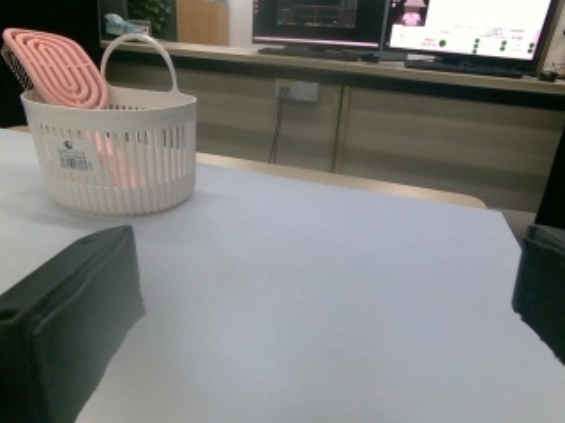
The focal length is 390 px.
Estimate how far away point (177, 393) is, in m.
0.194
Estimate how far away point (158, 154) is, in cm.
34.7
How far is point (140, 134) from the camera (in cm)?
32.9
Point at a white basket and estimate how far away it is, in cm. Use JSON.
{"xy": [115, 152], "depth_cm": 32.8}
